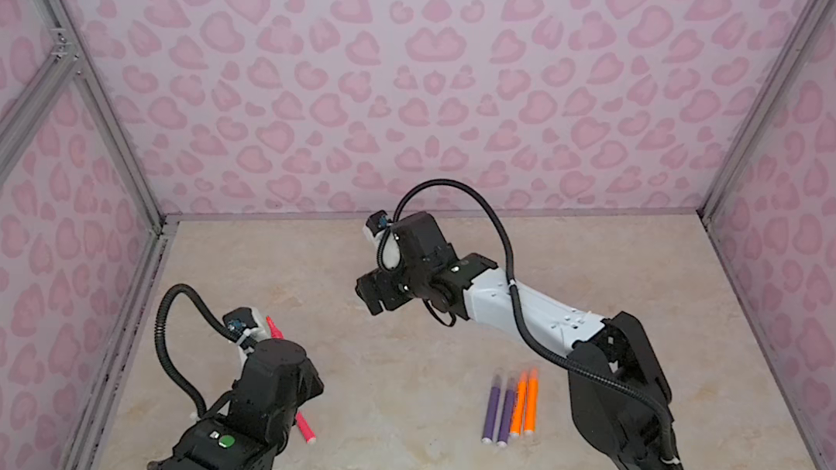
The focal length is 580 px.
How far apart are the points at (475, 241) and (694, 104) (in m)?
0.478
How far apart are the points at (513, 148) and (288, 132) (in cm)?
43.7
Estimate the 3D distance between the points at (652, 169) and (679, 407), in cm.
49.4
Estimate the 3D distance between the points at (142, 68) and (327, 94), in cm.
31.8
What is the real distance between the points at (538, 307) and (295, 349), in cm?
27.8
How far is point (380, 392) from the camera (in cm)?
98.2
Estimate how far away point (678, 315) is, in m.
1.072
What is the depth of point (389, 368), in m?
1.005
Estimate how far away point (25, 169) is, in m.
0.868
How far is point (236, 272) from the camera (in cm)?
115.0
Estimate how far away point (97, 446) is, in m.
0.938
